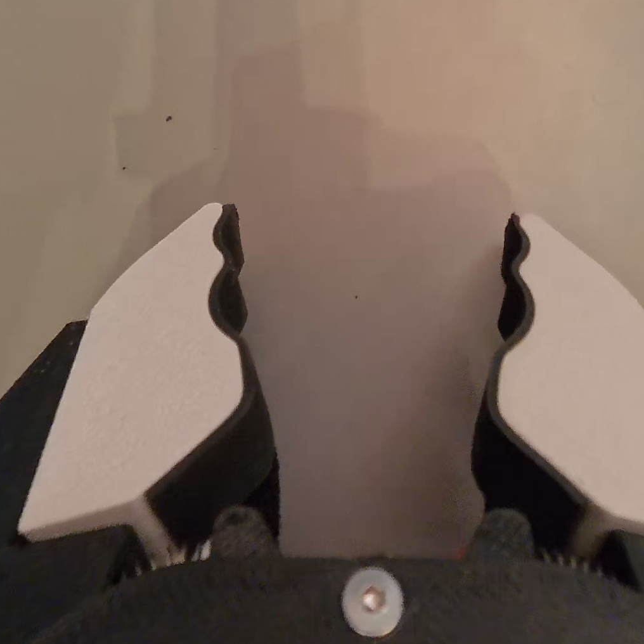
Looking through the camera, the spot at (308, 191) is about sixteen centimetres away.
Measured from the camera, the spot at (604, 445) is seven centimetres away.
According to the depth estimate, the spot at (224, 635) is five centimetres from the camera.
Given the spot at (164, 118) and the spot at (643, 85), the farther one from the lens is the spot at (164, 118).
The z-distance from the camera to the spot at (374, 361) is fifteen centimetres.
